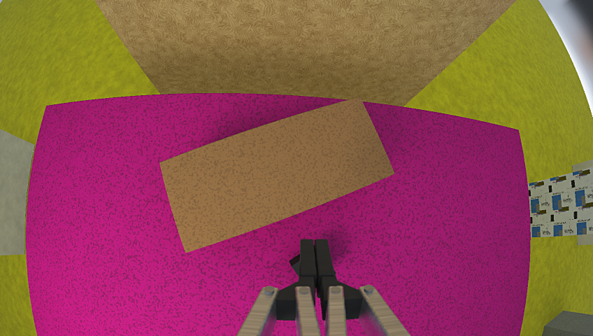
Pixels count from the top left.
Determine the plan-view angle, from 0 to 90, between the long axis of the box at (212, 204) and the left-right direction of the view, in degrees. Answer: 21 degrees
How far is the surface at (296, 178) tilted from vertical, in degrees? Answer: 90 degrees
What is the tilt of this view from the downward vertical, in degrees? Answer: 14 degrees
